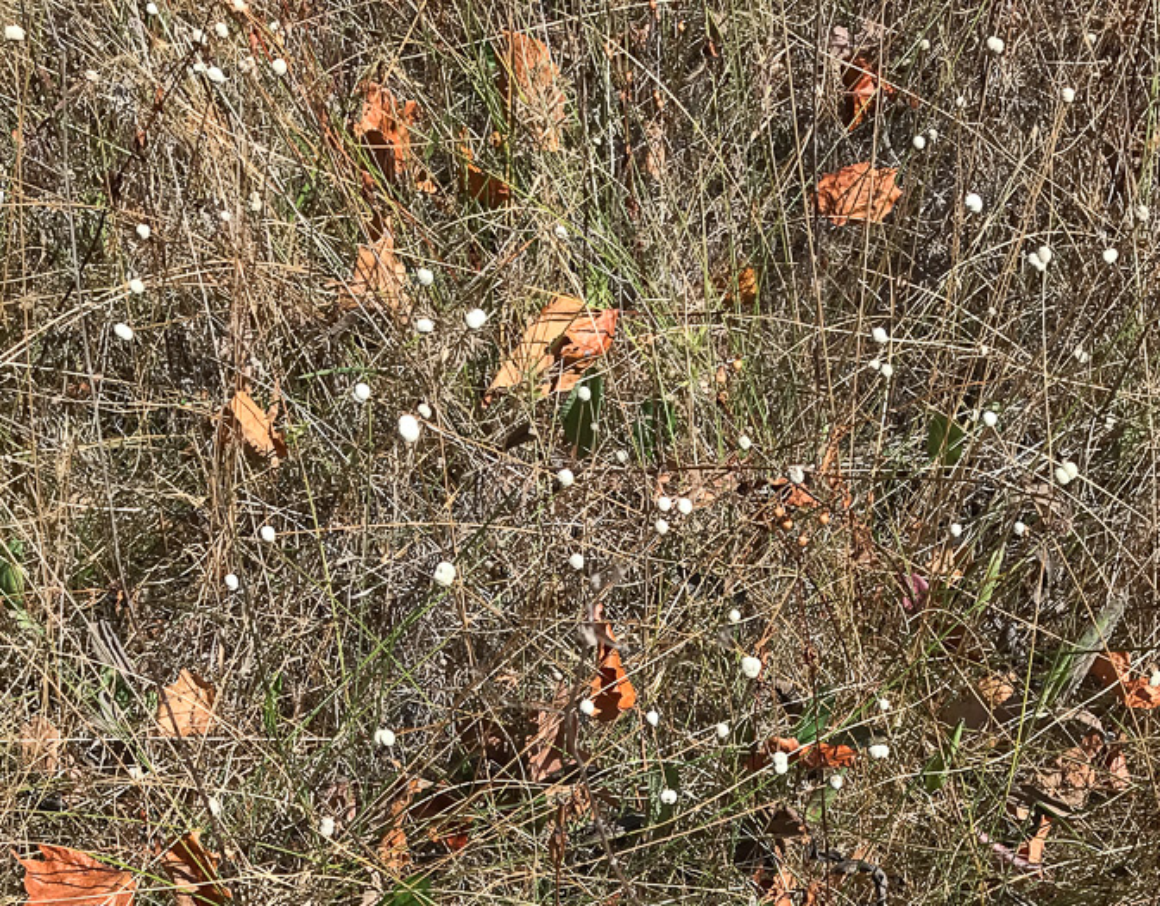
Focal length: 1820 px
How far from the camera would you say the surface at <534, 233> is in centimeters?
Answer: Roughly 120.7 cm from the viewpoint.
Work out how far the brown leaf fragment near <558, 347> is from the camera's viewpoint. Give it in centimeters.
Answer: 113.4 cm.
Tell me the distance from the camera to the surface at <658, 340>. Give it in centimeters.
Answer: 116.5 cm from the camera.
